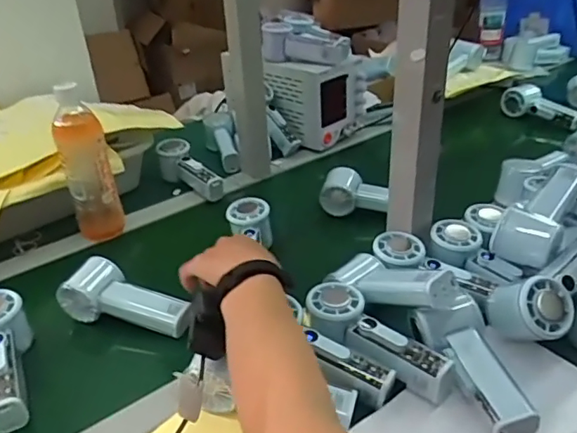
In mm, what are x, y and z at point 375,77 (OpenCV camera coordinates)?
(182, -289, 1114)

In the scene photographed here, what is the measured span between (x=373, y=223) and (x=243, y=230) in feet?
0.691

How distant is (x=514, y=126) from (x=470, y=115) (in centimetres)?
14.5

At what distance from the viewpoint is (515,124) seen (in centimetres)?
112.1

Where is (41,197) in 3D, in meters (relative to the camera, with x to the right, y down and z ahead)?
(-0.338, -0.026, 0.721)

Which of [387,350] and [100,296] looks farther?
[100,296]

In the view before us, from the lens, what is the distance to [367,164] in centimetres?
104.9

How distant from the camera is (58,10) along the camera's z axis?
89.4 centimetres

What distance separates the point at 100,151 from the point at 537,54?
1223 millimetres

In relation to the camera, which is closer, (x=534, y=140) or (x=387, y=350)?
(x=387, y=350)

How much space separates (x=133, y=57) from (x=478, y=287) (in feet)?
7.181

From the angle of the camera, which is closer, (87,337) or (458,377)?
(458,377)

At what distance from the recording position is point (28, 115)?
34.55 inches

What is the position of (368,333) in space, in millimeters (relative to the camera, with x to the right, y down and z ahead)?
(77, 112, 511)

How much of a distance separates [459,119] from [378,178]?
30.0 cm

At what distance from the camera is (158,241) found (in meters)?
0.902

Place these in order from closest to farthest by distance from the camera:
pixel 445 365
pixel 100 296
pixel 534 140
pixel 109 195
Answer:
pixel 445 365 → pixel 100 296 → pixel 109 195 → pixel 534 140

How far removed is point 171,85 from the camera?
257.0 cm

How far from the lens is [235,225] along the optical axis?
691 millimetres

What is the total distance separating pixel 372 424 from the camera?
46.3 cm

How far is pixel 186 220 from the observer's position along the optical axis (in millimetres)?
872

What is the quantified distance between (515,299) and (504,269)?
0.069 m

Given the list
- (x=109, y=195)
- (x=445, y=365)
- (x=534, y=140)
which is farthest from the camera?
(x=534, y=140)
